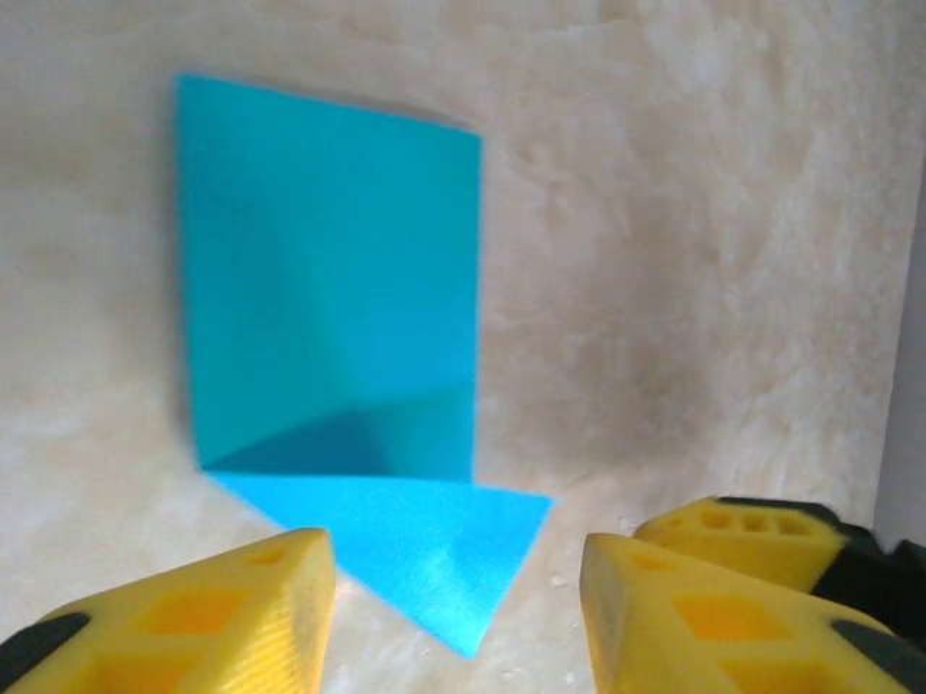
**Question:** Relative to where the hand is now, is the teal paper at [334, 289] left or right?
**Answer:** left

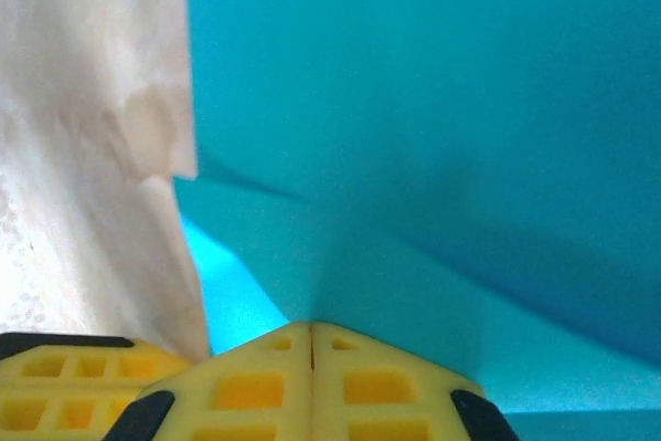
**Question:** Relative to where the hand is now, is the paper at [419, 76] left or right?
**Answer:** right

